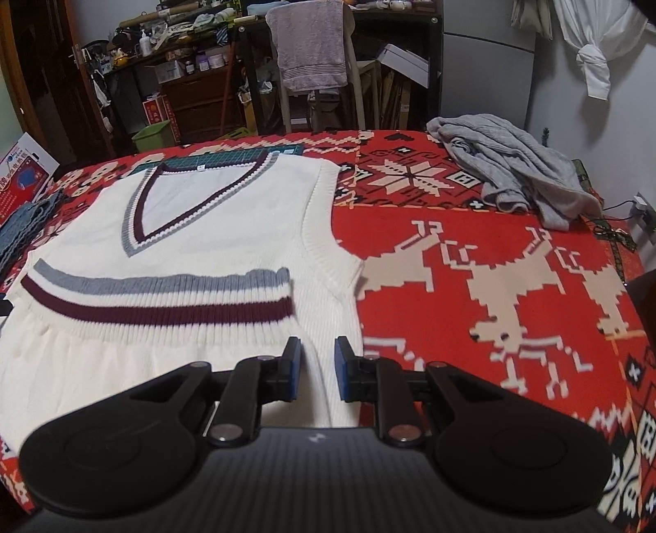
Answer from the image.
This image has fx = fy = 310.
> The crumpled grey garment @ 513,176 — depth? Reply in plain English.
From the lens, the crumpled grey garment @ 513,176 is about 25.6 centimeters away.
> Please tell me whether the spot at pixel 74,365 or the spot at pixel 524,191 is farther from the camera. Reply in plain English.
Out of the spot at pixel 74,365 and the spot at pixel 524,191, the one further from the camera is the spot at pixel 524,191.
> Would the table @ 492,295 be more than 10 centimeters from the camera in this shot?
yep
> depth of the spot at pixel 159,264
Reply in plain English.
From where the picture was taken, the spot at pixel 159,264 is about 23.4 centimeters away.
> Which one's nearer, the spot at pixel 269,12 or the spot at pixel 388,356? Reply in plain English.
Of the spot at pixel 269,12 and the spot at pixel 388,356, the lower depth value goes to the spot at pixel 388,356.
> is the spot at pixel 257,288 behind the spot at pixel 484,51 depth-wise
nope
